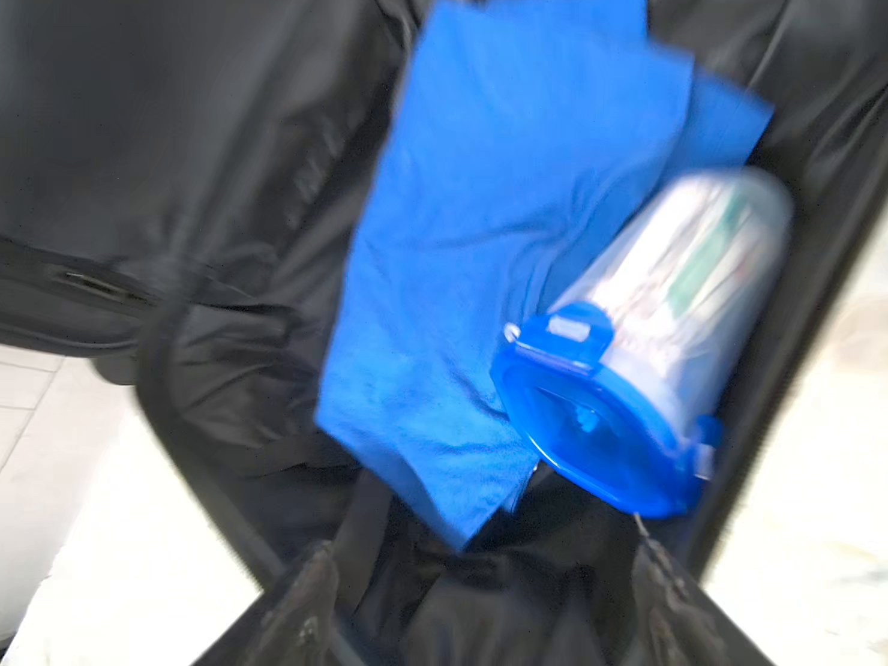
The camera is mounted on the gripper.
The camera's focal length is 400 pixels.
In the wrist camera view, aligning the jaws with the luggage at (160, 94) takes a move of 0.204 m to the left and 0.100 m up.
To line the gripper up with the blue cloth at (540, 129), it needs to move 0.041 m to the right.
Seen from the camera, the luggage at (160, 94) lies at a depth of 0.269 m.
